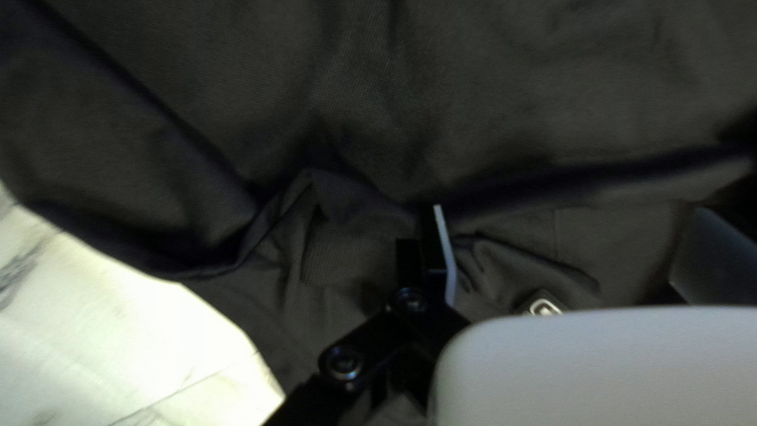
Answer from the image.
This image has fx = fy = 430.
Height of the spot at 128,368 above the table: 0.0 inches
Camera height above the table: 6.5 inches
